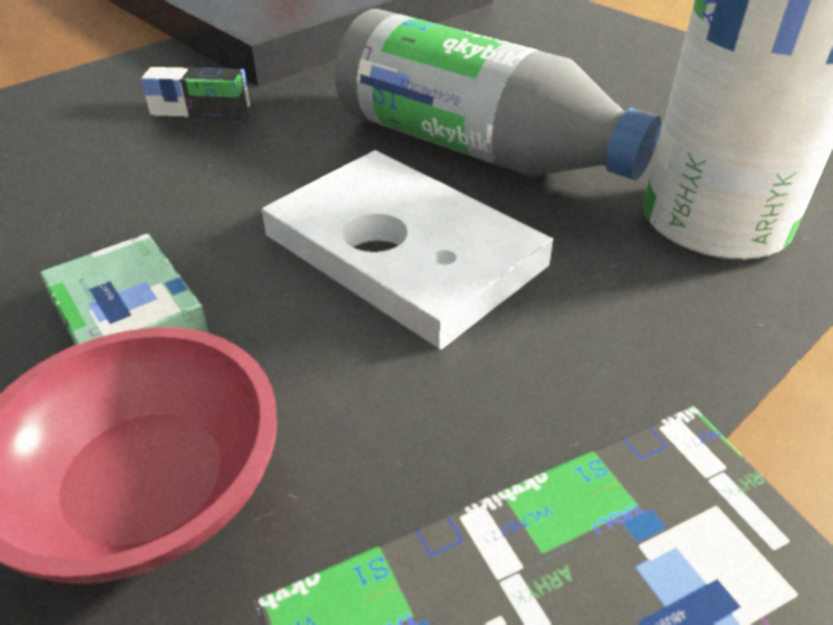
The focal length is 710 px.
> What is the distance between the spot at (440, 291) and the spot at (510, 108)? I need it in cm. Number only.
10
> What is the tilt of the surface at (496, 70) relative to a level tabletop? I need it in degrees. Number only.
32
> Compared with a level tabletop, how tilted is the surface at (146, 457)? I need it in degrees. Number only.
0
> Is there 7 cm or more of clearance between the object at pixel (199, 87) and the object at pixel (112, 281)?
Yes
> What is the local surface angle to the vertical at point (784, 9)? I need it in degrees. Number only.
0
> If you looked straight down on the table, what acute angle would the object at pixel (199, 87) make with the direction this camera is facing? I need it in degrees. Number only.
85
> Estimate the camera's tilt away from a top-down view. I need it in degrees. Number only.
48
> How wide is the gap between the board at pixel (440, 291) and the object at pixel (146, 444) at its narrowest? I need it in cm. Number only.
7
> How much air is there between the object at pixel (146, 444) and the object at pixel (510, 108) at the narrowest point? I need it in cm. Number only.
17
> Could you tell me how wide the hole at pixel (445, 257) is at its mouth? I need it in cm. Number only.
1
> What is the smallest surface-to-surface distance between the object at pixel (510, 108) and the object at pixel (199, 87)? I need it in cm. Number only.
6
